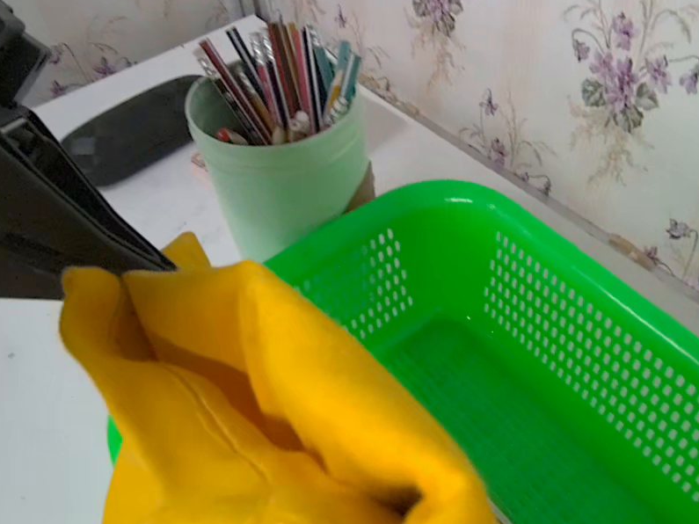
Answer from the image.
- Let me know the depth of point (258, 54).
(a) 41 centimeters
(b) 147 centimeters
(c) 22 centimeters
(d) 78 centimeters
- a
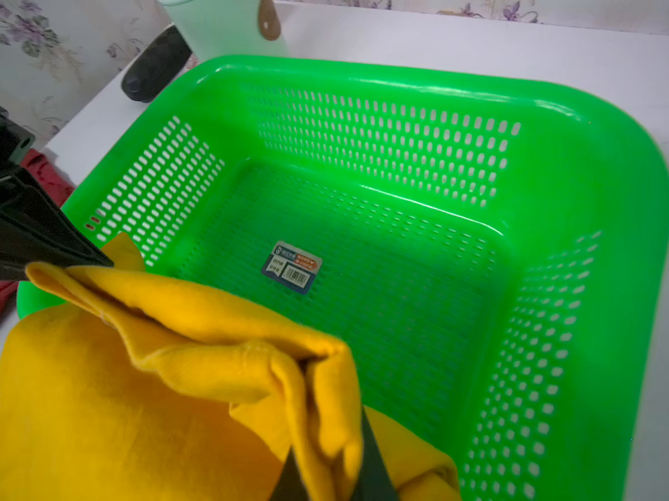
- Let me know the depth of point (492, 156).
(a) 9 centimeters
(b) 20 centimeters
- b
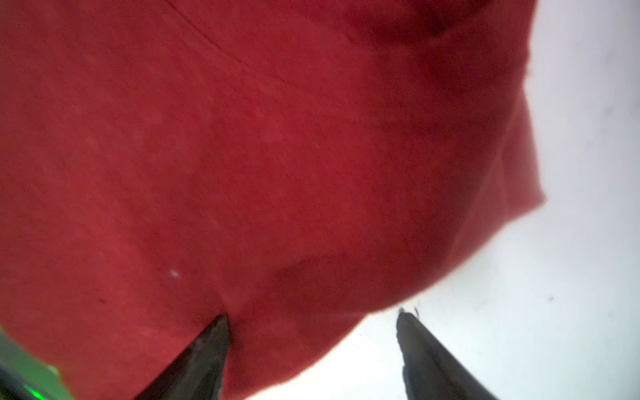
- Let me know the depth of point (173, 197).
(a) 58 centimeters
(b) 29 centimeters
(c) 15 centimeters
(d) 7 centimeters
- d
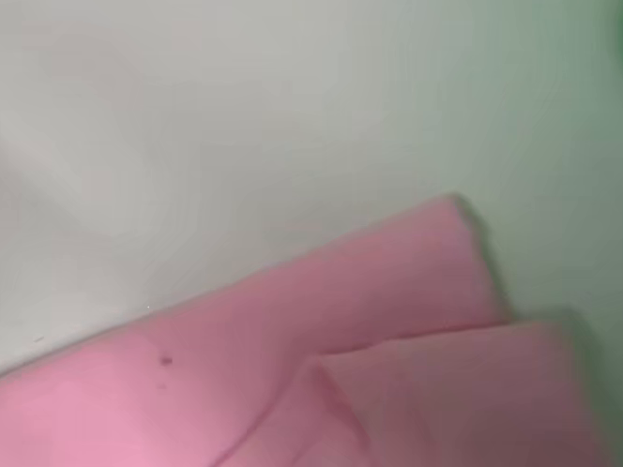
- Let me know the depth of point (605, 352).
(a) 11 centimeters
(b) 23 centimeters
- b
